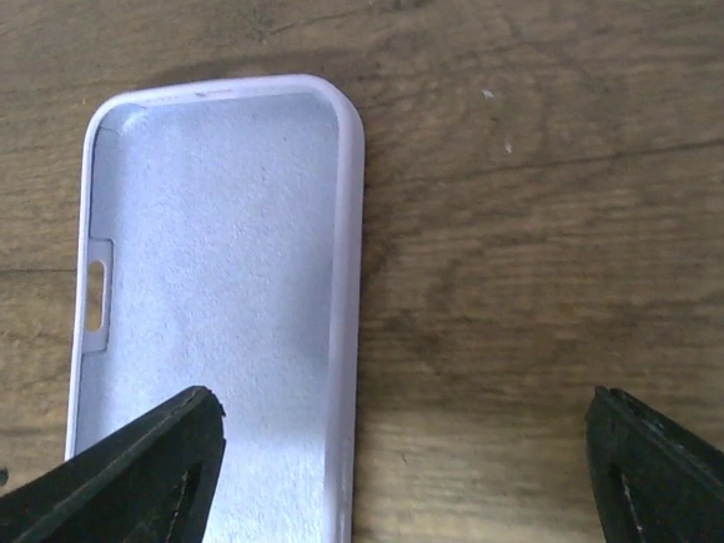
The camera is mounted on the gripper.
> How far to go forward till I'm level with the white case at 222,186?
1.8 inches
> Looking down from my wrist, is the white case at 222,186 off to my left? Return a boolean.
true
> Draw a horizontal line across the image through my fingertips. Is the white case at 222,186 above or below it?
above
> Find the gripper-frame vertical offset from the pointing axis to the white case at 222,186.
1.3 inches up
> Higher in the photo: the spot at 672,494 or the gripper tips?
the gripper tips
